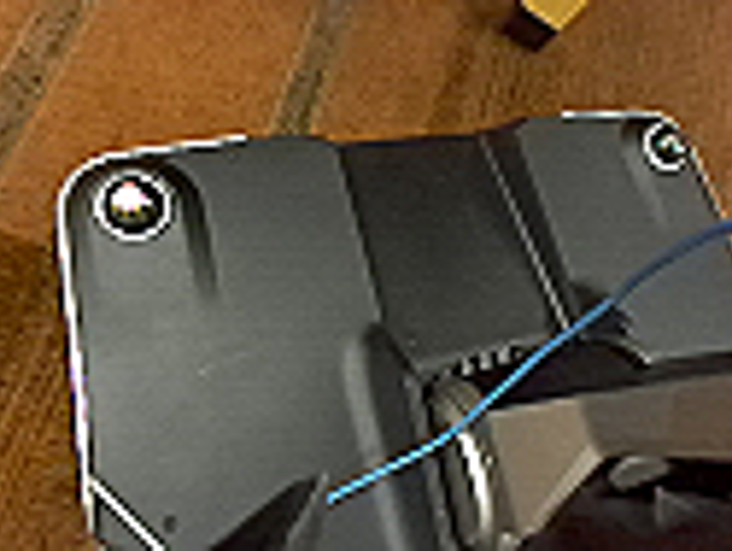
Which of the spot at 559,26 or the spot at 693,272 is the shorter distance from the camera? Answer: the spot at 693,272
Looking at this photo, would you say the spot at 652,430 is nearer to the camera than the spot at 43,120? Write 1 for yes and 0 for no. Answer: 1
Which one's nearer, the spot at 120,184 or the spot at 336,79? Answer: the spot at 120,184
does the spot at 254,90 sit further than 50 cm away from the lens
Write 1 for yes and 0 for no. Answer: 1
